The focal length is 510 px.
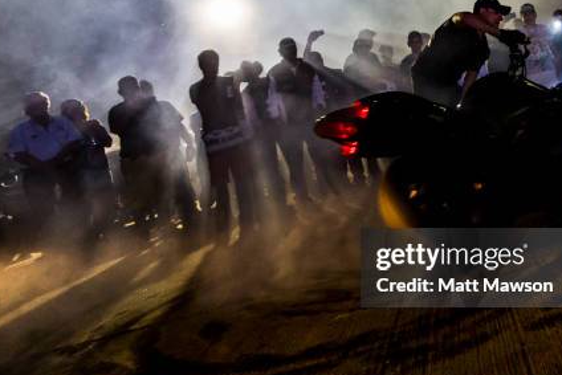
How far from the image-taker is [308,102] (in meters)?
7.03

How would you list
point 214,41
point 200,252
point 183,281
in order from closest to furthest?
point 183,281, point 200,252, point 214,41

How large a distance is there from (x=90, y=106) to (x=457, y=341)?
56.5ft

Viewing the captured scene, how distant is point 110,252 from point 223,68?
22.9m

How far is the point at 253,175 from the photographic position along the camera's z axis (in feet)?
20.5

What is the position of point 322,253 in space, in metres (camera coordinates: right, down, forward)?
(0.36, 0.58, 4.42)

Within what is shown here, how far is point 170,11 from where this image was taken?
20502 millimetres

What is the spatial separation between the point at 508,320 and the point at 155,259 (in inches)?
152

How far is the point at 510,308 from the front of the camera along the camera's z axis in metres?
2.69

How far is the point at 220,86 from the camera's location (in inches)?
232

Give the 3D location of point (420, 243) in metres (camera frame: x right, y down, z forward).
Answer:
(0.90, 0.36, 3.28)

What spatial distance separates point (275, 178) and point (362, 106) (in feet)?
12.3

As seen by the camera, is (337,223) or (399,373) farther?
(337,223)

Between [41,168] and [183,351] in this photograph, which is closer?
[183,351]

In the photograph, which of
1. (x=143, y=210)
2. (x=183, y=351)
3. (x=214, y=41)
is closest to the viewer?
(x=183, y=351)

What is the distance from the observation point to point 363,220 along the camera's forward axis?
543 cm

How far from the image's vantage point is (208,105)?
5.90 m

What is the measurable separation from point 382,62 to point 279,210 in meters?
4.14

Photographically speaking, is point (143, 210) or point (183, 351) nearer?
point (183, 351)

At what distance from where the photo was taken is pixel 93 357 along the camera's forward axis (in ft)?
9.56

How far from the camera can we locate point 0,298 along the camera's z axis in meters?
4.79

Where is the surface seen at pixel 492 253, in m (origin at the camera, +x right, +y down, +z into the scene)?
(1.37, 0.43, 3.27)

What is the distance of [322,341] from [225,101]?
385 cm
